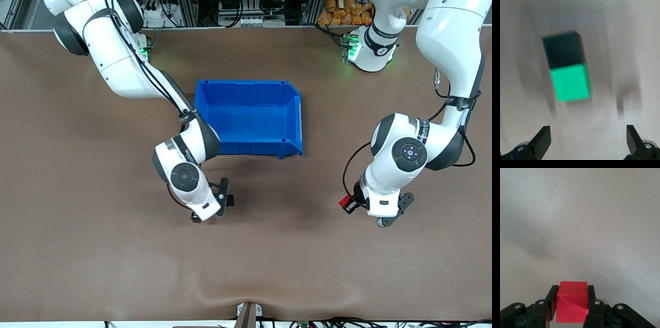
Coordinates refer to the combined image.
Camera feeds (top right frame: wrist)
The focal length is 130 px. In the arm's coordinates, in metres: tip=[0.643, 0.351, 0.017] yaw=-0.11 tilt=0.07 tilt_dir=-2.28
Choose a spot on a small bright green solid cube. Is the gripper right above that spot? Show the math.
Small bright green solid cube: at (570, 83)
Going straight down, the gripper lands at: (590, 119)
Gap right in the image ≈ -0.016 m
Gap up in the image ≈ 0.061 m
Image right, in the arm's axes = (cos(yaw), sin(yaw)) = (cos(-0.11), sin(-0.11)) = (0.994, -0.110)
Image up, in the arm's axes = (-sin(yaw), cos(yaw)) = (0.110, 0.994)
Move = gap right × image right + gap up × image up = -0.016 × (0.994, -0.110) + 0.061 × (0.110, 0.994) = (-0.009, 0.062) m
Goal = tip + move = (0.643, 0.351) + (-0.009, 0.062) = (0.634, 0.413) m
Length of the move = √((-0.009)² + 0.062²) = 0.063 m
Lined up (within 0.02 m)? 0.063 ≥ 0.02, so no
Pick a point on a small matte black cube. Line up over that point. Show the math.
Small matte black cube: at (563, 49)
Going straight down, the gripper lands at: (590, 119)
Gap right in the image ≈ -0.022 m
Gap up in the image ≈ 0.095 m
Image right, in the arm's axes = (cos(yaw), sin(yaw)) = (cos(-0.11), sin(-0.11)) = (0.994, -0.110)
Image up, in the arm's axes = (-sin(yaw), cos(yaw)) = (0.110, 0.994)
Move = gap right × image right + gap up × image up = -0.022 × (0.994, -0.110) + 0.095 × (0.110, 0.994) = (-0.011, 0.097) m
Goal = tip + move = (0.643, 0.351) + (-0.011, 0.097) = (0.632, 0.448) m
Length of the move = √((-0.011)² + 0.097²) = 0.098 m
Lined up already (within 0.02 m)? 0.098 ≥ 0.02, so no
